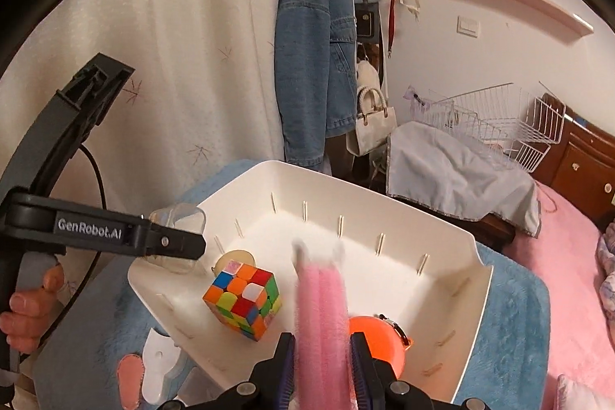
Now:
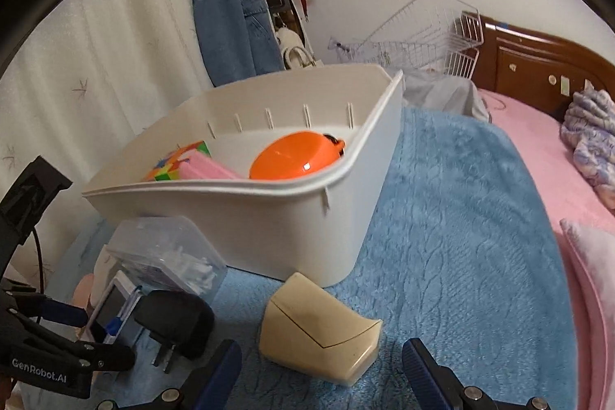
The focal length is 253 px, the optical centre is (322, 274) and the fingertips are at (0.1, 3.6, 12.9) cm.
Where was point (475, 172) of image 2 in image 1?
[503, 366]
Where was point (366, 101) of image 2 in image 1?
[444, 261]
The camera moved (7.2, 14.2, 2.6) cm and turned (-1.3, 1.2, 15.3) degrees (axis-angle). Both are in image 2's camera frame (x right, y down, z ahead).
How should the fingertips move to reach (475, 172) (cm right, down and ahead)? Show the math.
Match in image 1: (503, 366)
Lens distortion: too large to triangulate
Depth by eye ≈ 19.9 cm
Right of the camera ≈ 14.9 cm
Down from the camera ≈ -9.9 cm
From the fingertips = (right, down, depth) − fingertips = (14.9, -9.9, 19.9) − (0.1, 3.6, 12.9) = (14.8, -13.5, 7.0) cm
Between the fingers? no
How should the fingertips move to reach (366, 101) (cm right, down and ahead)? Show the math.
Match in image 1: (444, 261)
Lens distortion: too large to triangulate
Depth by eye ≈ 24.0 cm
Right of the camera ≈ 5.1 cm
Down from the camera ≈ -20.0 cm
From the fingertips = (right, down, depth) − fingertips = (5.1, -20.0, 24.0) − (0.1, 3.6, 12.9) = (5.0, -23.6, 11.1) cm
Between the fingers? no
